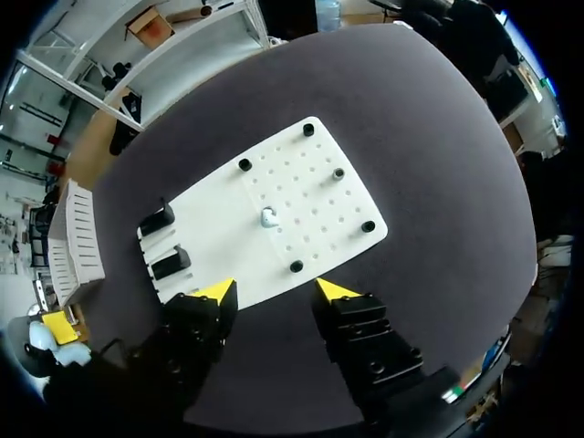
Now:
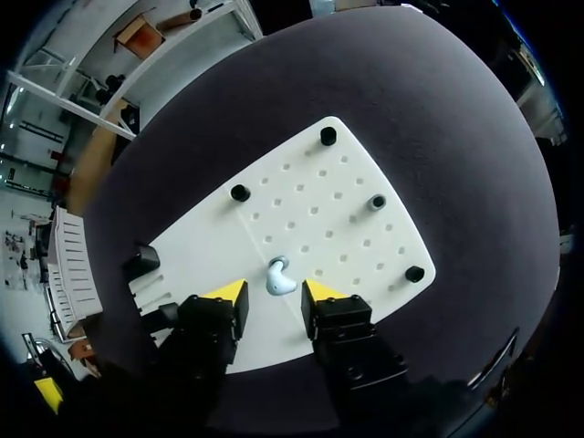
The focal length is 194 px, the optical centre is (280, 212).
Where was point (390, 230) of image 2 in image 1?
[349, 194]
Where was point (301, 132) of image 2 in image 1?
[290, 126]
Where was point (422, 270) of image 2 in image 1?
[373, 223]
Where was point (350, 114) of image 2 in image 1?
[328, 115]
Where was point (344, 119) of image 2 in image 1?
[322, 118]
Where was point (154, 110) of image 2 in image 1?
[160, 100]
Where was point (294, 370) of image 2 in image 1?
[276, 308]
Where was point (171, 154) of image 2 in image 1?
[189, 137]
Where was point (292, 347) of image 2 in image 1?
[278, 281]
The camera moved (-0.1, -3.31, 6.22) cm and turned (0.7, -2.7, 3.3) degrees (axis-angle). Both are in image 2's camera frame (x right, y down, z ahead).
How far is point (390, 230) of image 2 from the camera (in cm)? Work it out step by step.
Same point in image 1: (349, 194)
Lens distortion: too large to triangulate
Estimated depth ≈ 12.4 cm
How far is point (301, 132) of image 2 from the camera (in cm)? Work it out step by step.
Same point in image 1: (290, 126)
Lens distortion: too large to triangulate
Estimated depth ≈ 14.9 cm
